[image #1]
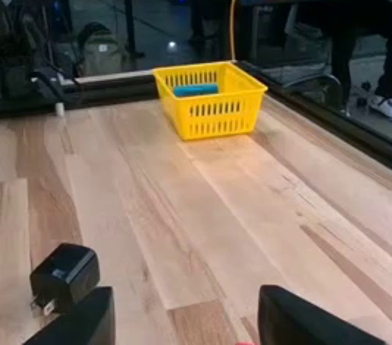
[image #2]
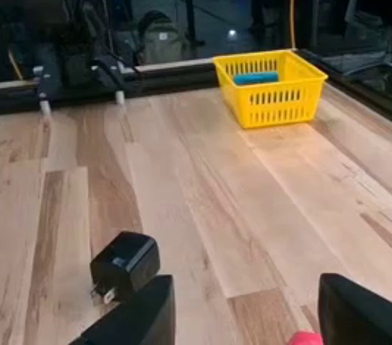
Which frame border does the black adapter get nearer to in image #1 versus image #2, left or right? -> Left.
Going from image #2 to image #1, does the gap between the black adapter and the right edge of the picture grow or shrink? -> Grow.
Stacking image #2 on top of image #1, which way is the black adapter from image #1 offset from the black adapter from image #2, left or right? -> Left.
